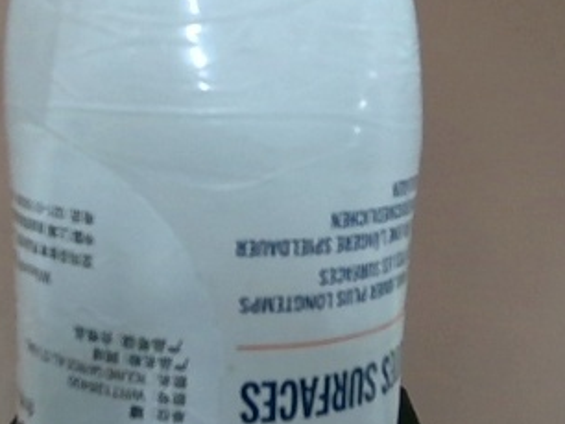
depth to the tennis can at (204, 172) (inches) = 4.9
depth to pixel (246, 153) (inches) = 4.9
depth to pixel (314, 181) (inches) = 5.0
